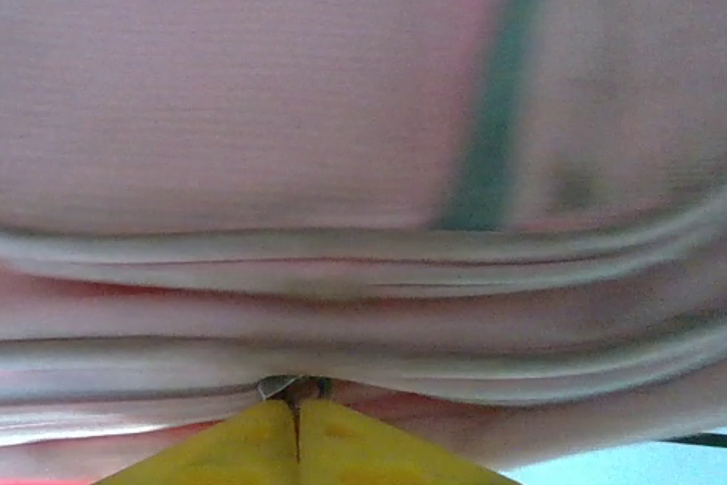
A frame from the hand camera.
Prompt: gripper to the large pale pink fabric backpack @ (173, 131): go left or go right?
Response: left

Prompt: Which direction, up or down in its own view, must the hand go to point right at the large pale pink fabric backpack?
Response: up

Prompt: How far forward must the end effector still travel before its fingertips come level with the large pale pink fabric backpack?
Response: 29mm

